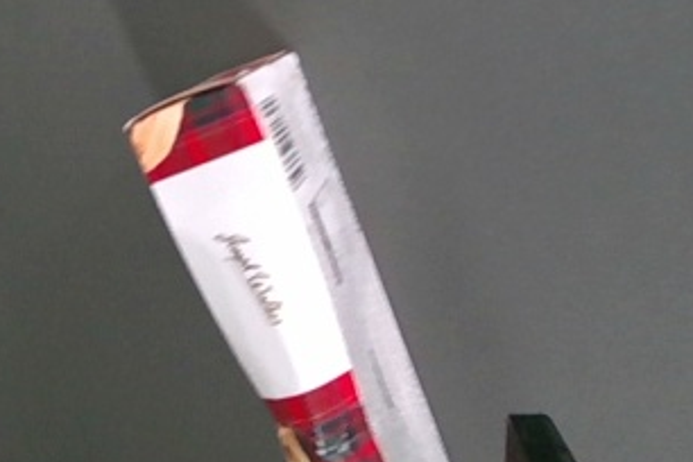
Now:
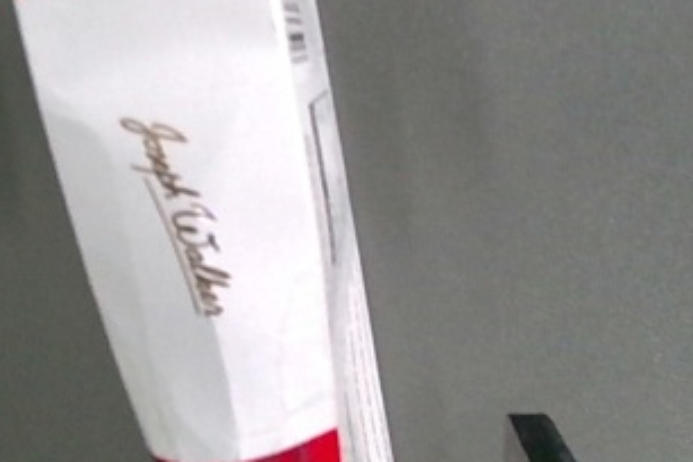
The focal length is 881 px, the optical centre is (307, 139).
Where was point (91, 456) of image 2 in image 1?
[222, 414]
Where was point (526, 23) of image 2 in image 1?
[430, 115]
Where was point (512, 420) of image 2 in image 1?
on the gripper
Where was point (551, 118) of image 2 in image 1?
[457, 169]
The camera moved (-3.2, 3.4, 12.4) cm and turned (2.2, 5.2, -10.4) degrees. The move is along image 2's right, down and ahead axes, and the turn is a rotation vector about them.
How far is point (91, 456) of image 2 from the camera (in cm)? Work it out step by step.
Same point in image 1: (222, 414)
Lens distortion: small
Corrected for the turn = (222, 414) rotated by (-2.2, -5.2, 10.4) degrees = (86, 428)
Parallax in y = 428 - 456 = -28 px
Pixels from centre = 428 - 139 = 289 px
Depth = (focal length · move down - pixels from centre · move ahead) / parallax = (881 · 3.4 - 289 · 12.4) / (-28) = (2995.4 - 3583.6) / (-28) = -588.2 / (-28) = 21.0 cm
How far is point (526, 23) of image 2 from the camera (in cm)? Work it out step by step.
Same point in image 1: (430, 115)
Lens distortion: small
Corrected for the turn = (430, 115) rotated by (-2.2, -5.2, 10.4) degrees = (349, 164)
Parallax in x = 349 - 526 = -177 px
Pixels from centre = 349 - 307 = 42 px
Depth = (focal length · move right - pixels from centre · move ahead) / parallax = (881 · (-3.2) - 42 · 12.4) / (-177) = (-2819.2 - 520.8) / (-177) = -3340 / (-177) = 18.9 cm
